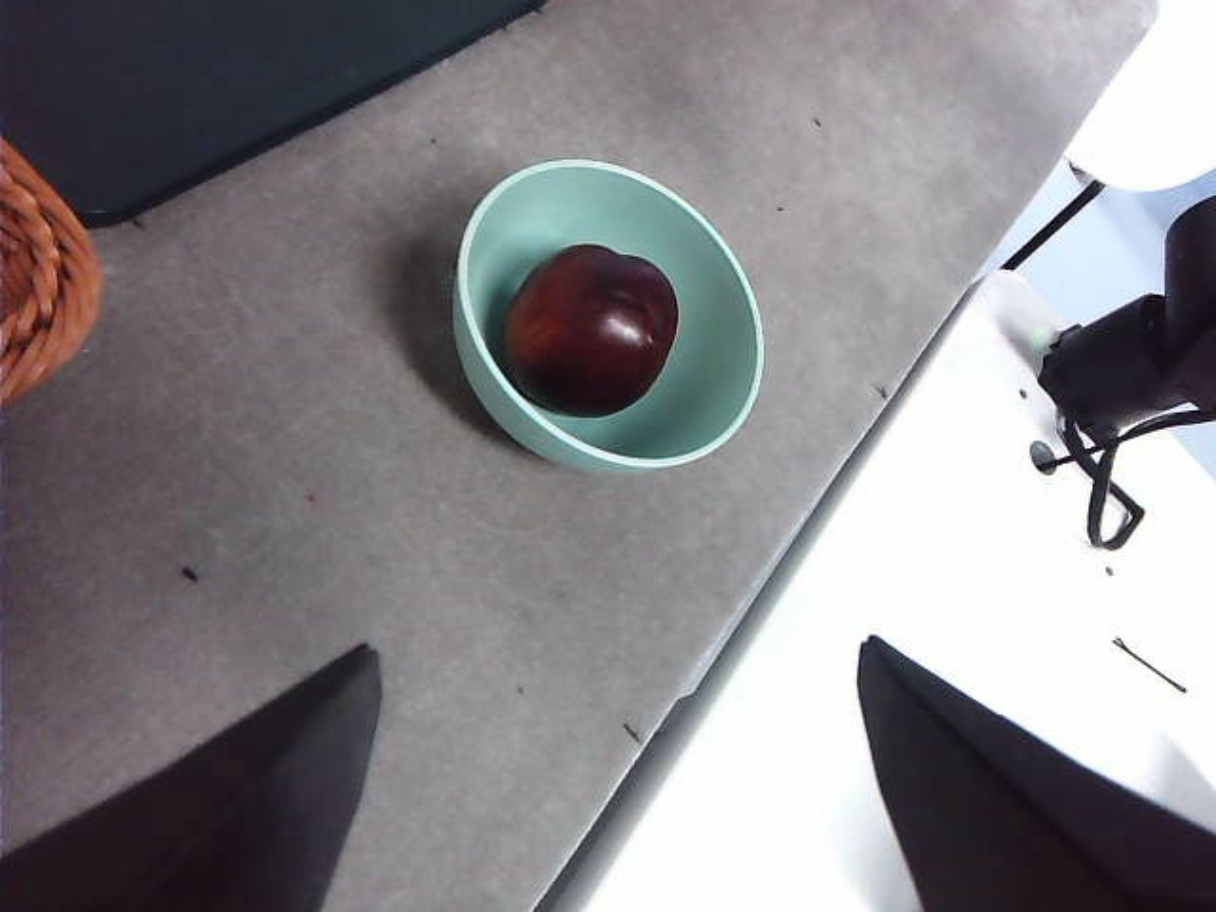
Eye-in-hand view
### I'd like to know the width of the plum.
6.0 cm

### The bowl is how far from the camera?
32.9 cm

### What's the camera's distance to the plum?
29.7 cm

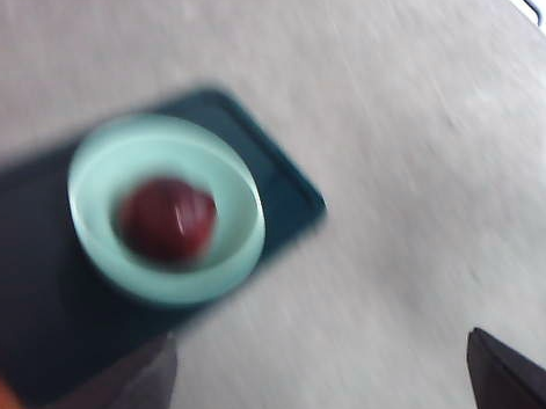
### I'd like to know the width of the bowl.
12.6 cm

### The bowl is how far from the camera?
35.5 cm

